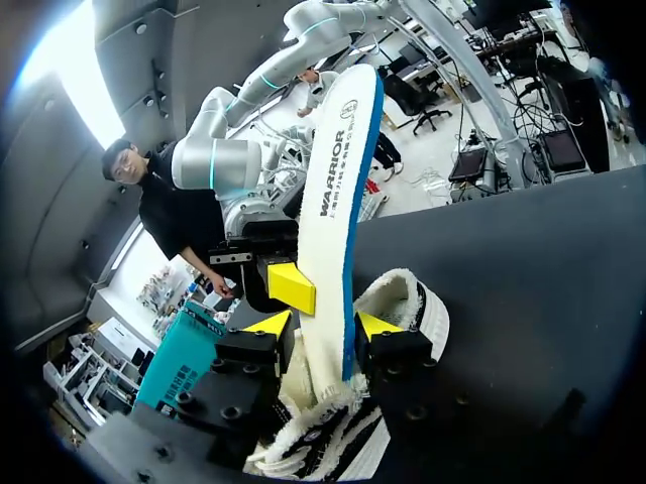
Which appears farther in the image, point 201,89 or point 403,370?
point 201,89

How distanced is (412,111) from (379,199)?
5.042 feet

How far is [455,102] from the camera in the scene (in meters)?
2.387

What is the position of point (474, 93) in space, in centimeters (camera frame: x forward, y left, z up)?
(179.1, -197.6, 190.0)

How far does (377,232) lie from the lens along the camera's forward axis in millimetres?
324

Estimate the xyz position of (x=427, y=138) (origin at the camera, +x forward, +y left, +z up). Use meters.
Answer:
(2.313, -1.319, 1.271)

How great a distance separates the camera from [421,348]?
71mm

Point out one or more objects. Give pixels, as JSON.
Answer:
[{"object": "white insole", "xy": [338, 192]}]

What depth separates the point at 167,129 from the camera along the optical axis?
2579 mm

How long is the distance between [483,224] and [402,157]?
8.745 ft

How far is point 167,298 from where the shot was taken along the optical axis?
3274 mm

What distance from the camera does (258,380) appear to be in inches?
2.51

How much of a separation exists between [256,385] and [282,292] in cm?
7.9

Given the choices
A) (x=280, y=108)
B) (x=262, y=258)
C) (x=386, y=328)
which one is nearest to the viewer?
(x=386, y=328)

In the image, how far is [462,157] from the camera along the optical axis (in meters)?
0.910

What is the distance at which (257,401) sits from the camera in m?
0.054

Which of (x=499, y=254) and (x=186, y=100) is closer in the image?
(x=499, y=254)

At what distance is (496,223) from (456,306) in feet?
0.308
